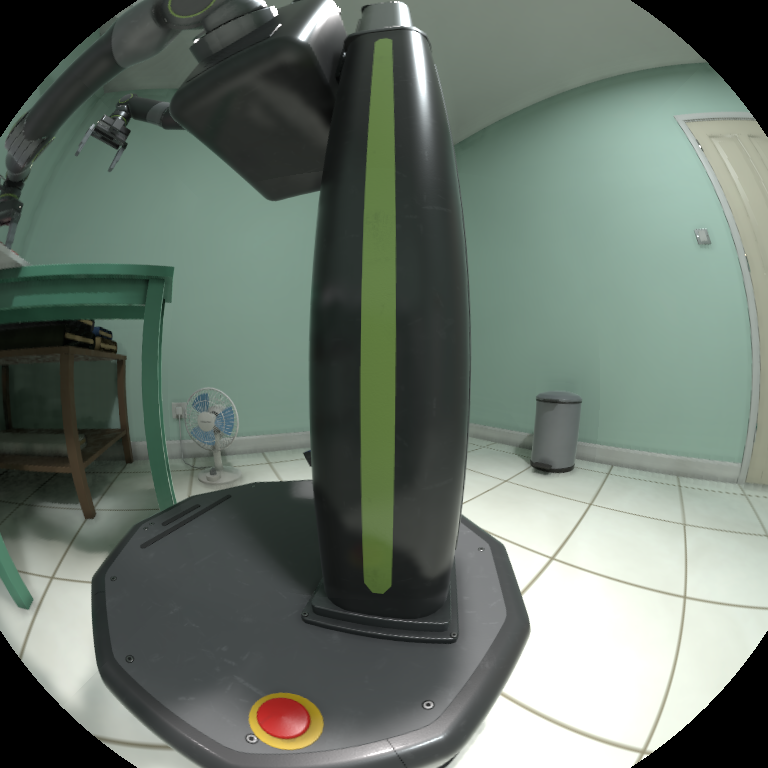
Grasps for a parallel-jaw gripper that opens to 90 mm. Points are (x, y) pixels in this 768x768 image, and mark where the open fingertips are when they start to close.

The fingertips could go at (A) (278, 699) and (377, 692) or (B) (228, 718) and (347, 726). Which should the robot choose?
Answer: B

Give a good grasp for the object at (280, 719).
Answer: [[247, 737], [322, 702]]

